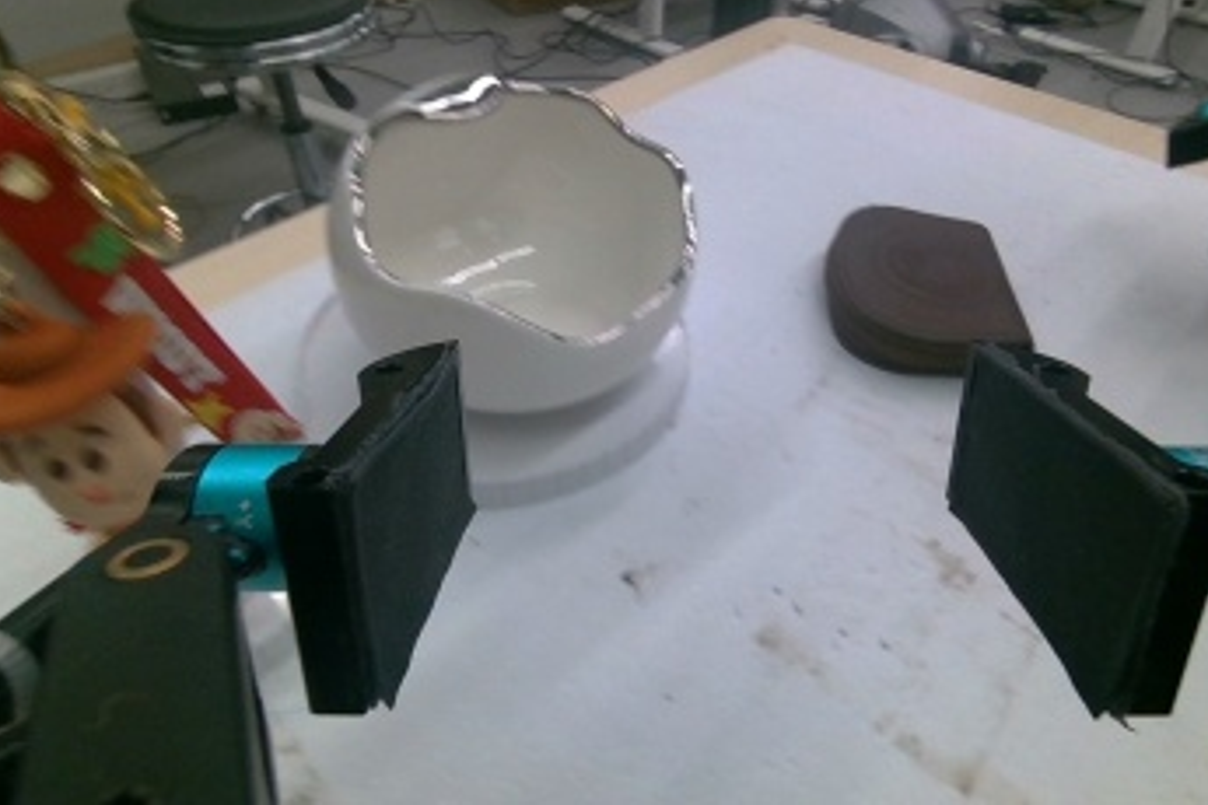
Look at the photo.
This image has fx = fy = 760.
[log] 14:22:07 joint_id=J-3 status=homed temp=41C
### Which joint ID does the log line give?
The log line gives joint ID J-3.

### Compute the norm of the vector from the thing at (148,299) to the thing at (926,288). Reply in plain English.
Going straight from the thing at (148,299) to the thing at (926,288) covers 0.30 metres.

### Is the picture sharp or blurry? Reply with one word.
Blurry

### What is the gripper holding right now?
Nothing, it's open

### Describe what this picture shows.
An open black gripper is over a white table with a white silver-rimmed bowl, a dark brown block-like object and a colourful red decoration with a small face on it.

